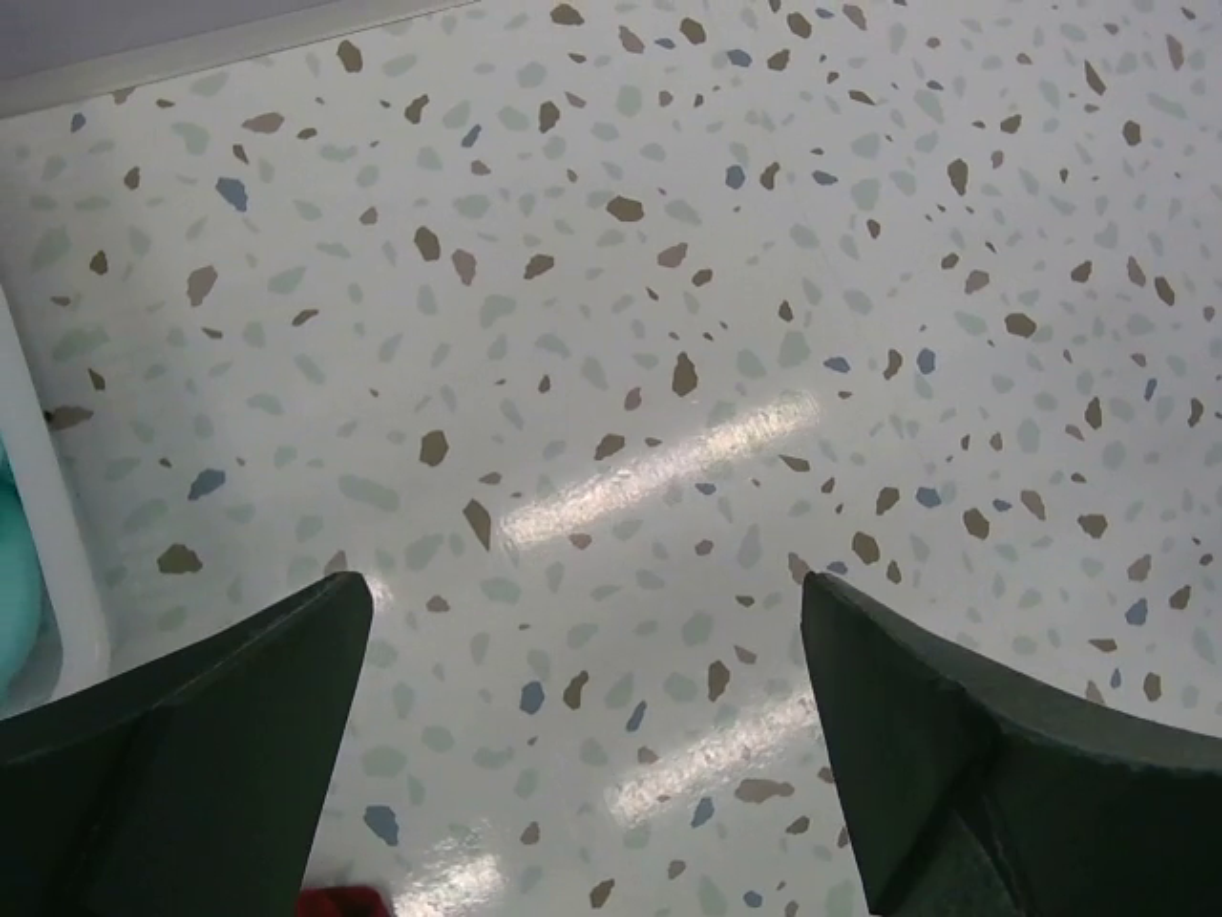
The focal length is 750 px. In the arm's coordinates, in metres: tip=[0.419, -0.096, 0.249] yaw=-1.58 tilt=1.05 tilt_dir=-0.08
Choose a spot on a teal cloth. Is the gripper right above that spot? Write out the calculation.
Teal cloth: pixel (20, 558)
Spot straight below the gripper: (540, 606)
Gap right in the image ≈ -0.216 m
Gap up in the image ≈ 0.016 m
Image right, in the arm's axes = (cos(yaw), sin(yaw)) = (cos(-1.58), sin(-1.58)) = (-0.009, -1.000)
Image up, in the arm's axes = (-sin(yaw), cos(yaw)) = (1.000, -0.009)
Move = gap right × image right + gap up × image up = -0.216 × (-0.009, -1.000) + 0.016 × (1.000, -0.009) = (0.018, 0.216) m
Goal = tip + move = (0.419, -0.096) + (0.018, 0.216) = (0.437, 0.120) m
Length of the move = √(0.018² + 0.216²) = 0.217 m
Lined up (within 0.02 m)? 0.217 ≥ 0.02, so no
